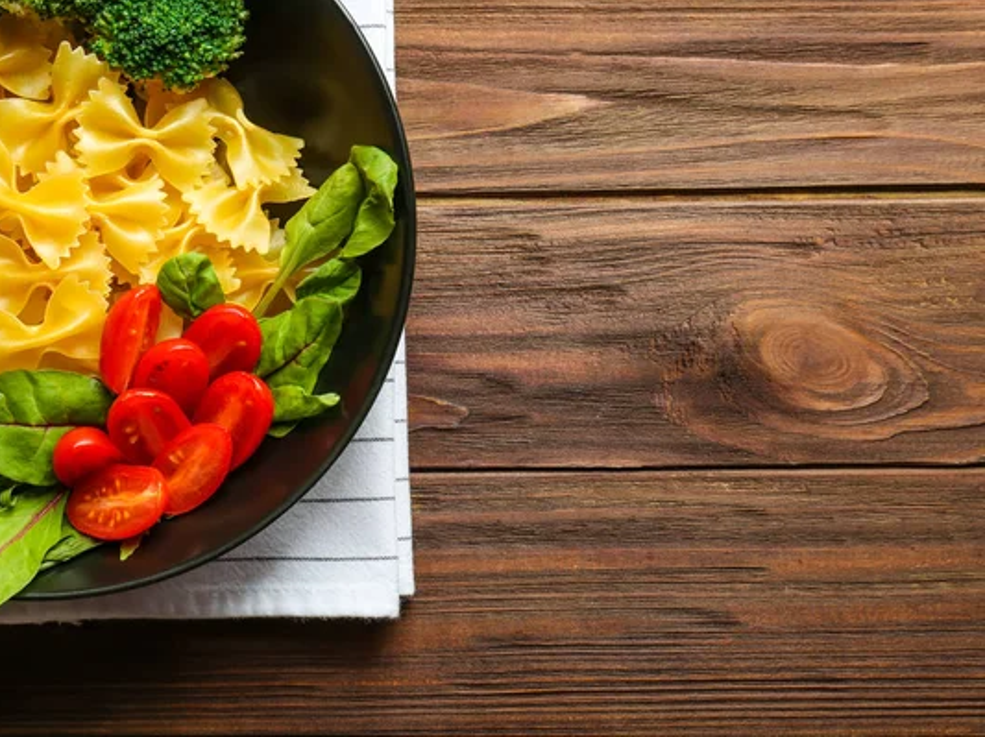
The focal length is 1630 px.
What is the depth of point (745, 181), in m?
0.547
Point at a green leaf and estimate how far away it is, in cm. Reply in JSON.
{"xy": [21, 420], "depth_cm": 47.7}
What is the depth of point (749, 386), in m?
0.546
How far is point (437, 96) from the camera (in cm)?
54.3
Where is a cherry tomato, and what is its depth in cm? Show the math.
Location: (128, 335)
Edges: (109, 386), (146, 287)
Apparent size = √((146 − 109)² + (386 − 287)²) = 106 px
True size ≈ 3.1 cm
Distance from the camera = focal length × true size ÷ apparent size = 1630 × 3.1 ÷ 106 = 47.7 cm
